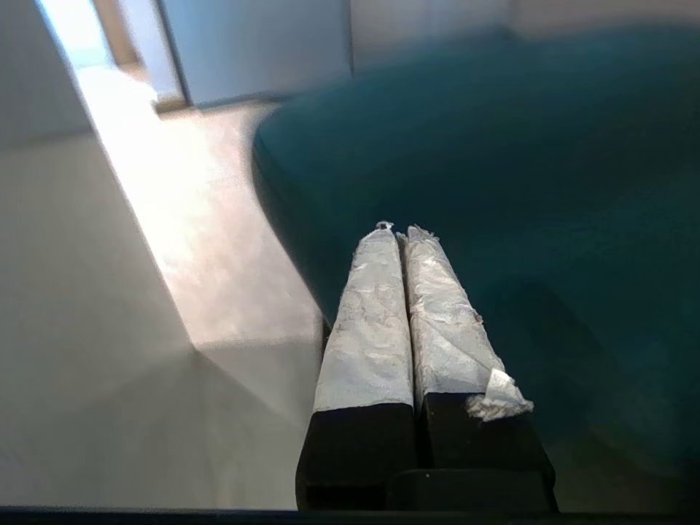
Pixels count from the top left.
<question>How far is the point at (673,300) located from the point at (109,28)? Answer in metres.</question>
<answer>2.42</answer>
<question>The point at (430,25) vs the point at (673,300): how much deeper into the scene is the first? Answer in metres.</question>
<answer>1.76</answer>
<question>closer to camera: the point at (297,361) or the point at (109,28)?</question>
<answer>point at (297,361)</answer>
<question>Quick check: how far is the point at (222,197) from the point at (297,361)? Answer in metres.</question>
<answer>0.63</answer>
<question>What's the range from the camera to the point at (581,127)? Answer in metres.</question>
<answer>0.31</answer>
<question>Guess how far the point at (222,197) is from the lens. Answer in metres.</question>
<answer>1.35</answer>
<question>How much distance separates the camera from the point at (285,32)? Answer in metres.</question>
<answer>1.69</answer>
